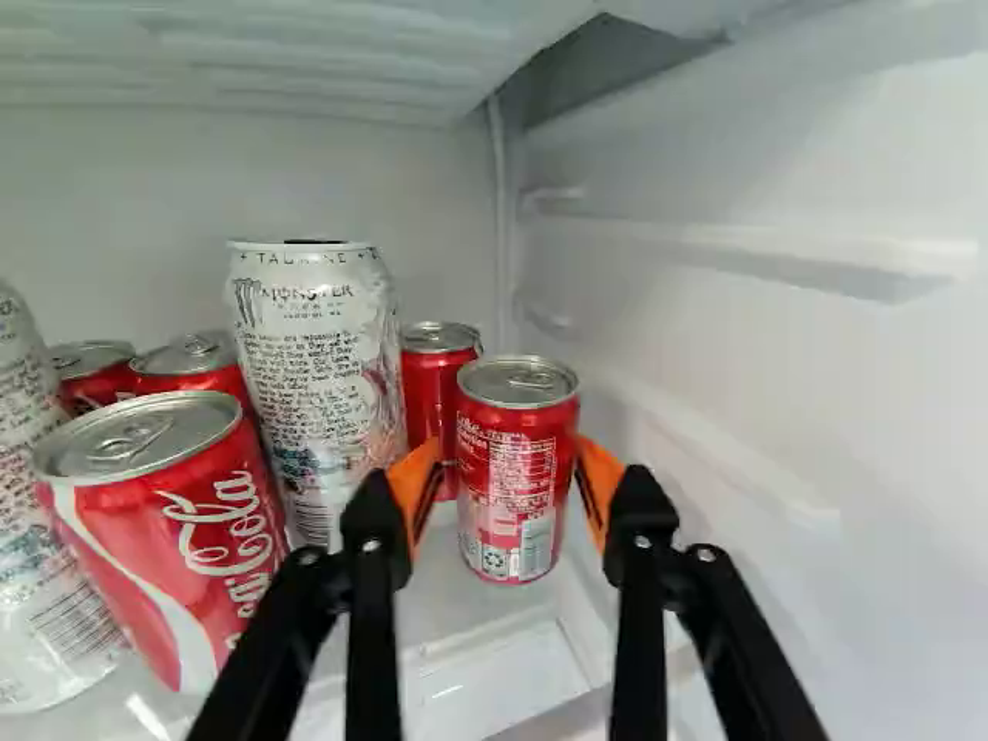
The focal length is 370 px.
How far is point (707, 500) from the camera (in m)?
0.175
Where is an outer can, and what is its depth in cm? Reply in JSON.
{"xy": [156, 490], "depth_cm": 10.3}
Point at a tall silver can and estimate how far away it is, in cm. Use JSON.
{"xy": [314, 301], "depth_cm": 12.1}
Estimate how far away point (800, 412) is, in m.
0.131
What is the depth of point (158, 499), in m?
0.104
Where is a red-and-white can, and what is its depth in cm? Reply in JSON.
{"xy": [519, 402], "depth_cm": 14.8}
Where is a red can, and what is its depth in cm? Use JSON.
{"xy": [437, 366], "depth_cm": 18.2}
